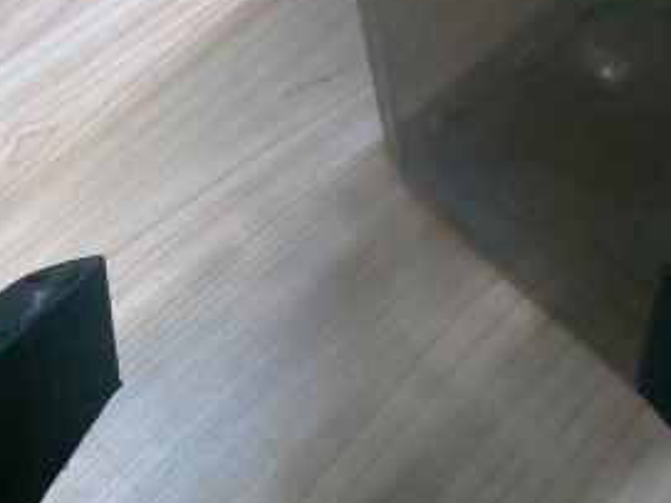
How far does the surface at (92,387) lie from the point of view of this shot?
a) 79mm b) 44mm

a

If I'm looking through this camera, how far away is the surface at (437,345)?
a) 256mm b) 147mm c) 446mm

b

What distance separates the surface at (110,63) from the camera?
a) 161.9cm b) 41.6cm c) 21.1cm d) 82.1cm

c

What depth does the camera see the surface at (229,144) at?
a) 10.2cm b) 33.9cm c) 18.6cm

c

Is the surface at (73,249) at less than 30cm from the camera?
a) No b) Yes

b

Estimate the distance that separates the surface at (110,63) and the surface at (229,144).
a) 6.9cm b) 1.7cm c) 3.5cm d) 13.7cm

a

